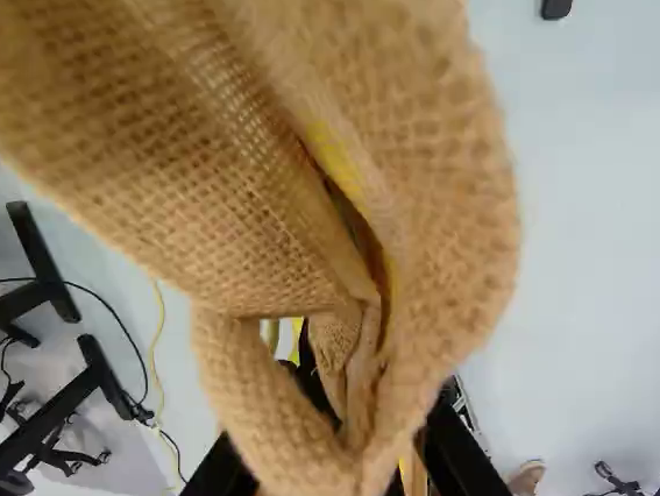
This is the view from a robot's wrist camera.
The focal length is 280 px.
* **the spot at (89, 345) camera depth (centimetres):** 141.9
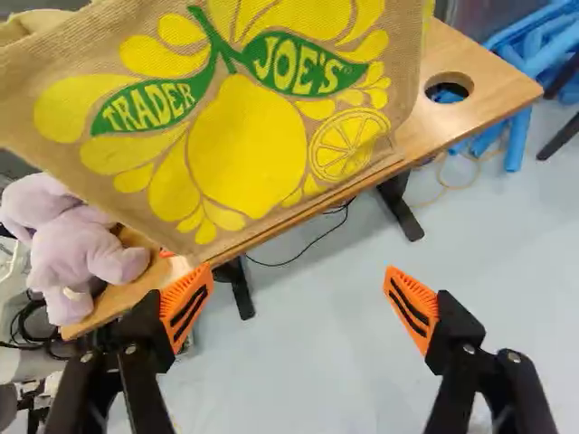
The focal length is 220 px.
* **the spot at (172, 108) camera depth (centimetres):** 23.5
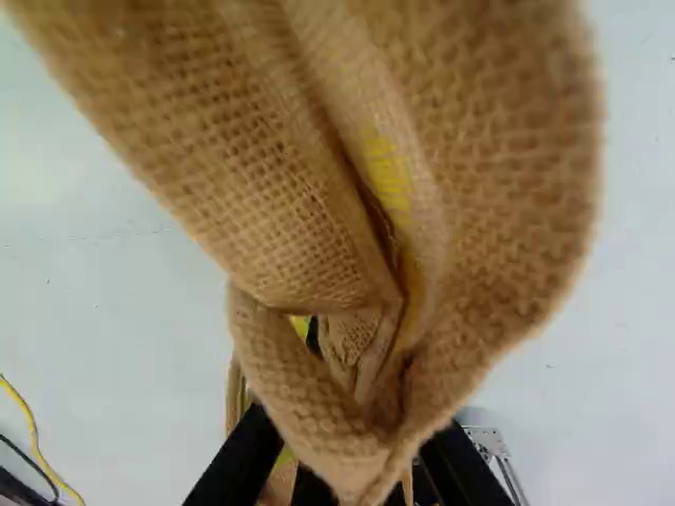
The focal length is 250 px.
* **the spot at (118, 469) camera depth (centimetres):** 77.4
